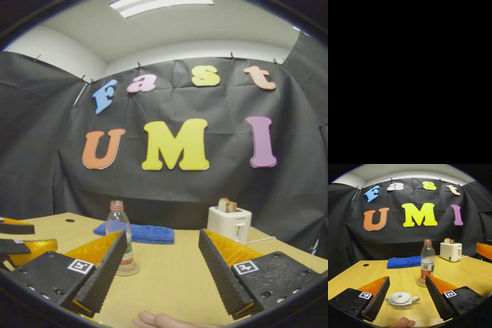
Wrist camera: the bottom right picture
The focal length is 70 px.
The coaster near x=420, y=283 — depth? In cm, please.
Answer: Estimated at 29.2 cm.
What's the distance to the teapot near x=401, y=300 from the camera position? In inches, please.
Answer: I'd estimate 4.9 in.
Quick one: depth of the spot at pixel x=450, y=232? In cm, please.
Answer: Around 67.2 cm.
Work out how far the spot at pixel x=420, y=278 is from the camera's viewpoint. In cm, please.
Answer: 34.0 cm from the camera.
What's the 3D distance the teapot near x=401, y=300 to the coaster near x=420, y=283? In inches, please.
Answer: Straight line: 7.3 in.
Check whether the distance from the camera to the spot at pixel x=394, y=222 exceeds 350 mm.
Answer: yes
